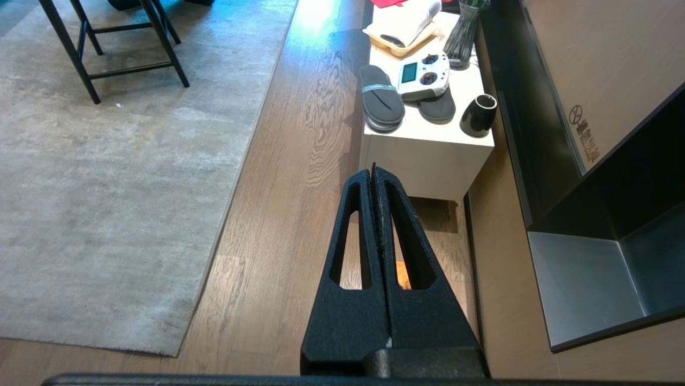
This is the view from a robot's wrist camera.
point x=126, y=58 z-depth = 1.74 metres
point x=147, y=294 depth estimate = 1.10 metres
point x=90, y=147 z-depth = 1.42 metres
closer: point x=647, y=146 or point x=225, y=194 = point x=647, y=146
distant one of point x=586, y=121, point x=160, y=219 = point x=160, y=219
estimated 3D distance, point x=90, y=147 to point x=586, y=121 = 1.72 metres
